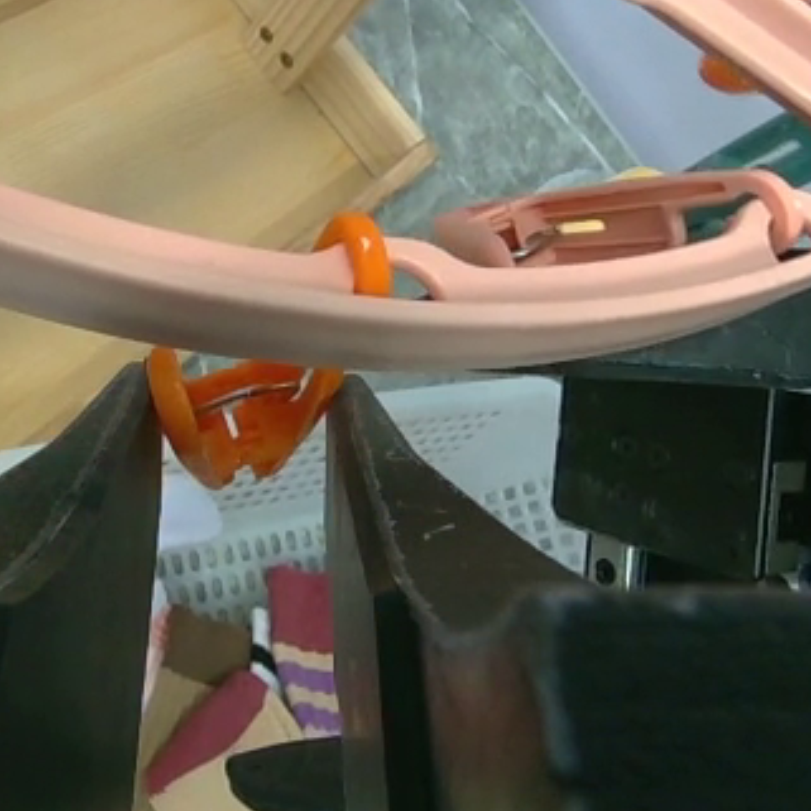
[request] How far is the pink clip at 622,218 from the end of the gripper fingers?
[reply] Roughly 60 mm.
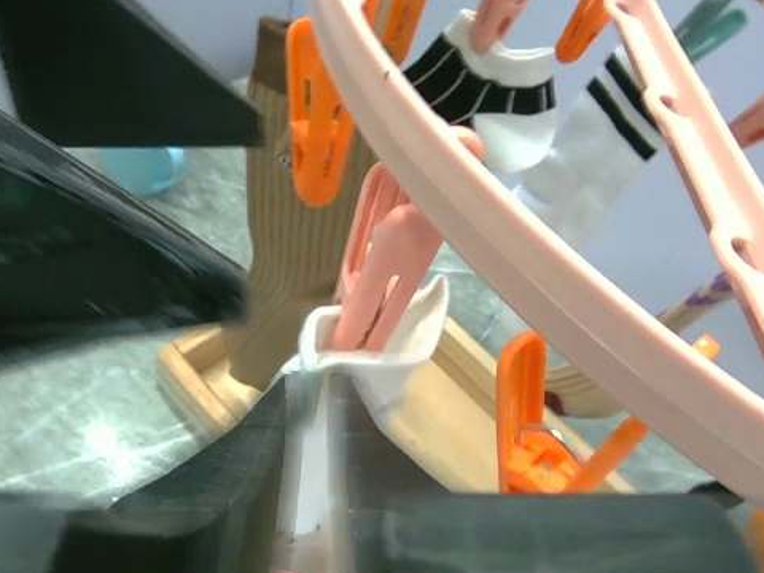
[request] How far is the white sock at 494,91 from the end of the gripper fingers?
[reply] Roughly 255 mm.
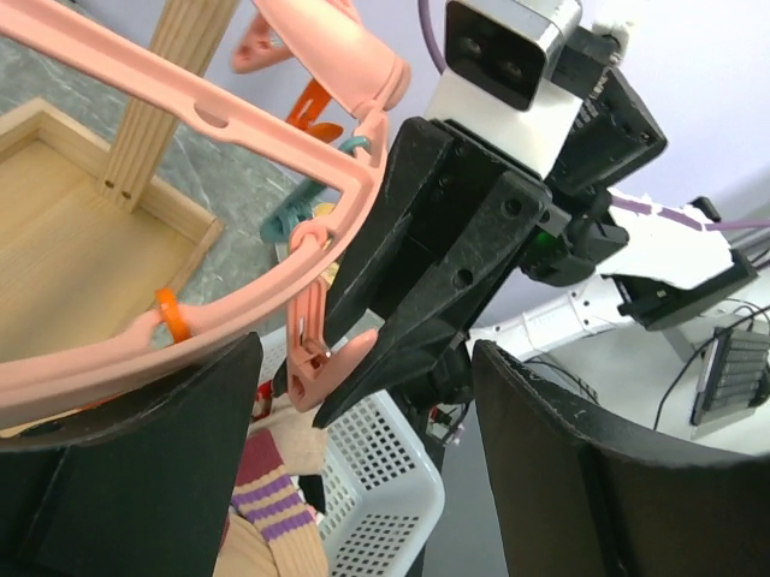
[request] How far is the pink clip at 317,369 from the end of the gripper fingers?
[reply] Roughly 28 mm.
